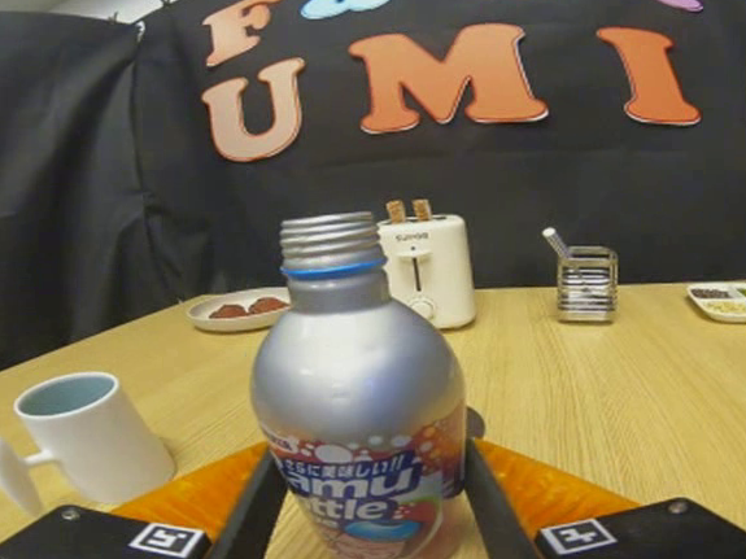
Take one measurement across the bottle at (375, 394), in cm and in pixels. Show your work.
Actual size ≈ 6.1 cm
Edges: (252, 394), (465, 394)
Size in the image = 465 − 252 = 213 px
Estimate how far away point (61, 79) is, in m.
0.732
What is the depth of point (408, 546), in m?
0.129
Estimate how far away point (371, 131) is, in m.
0.801
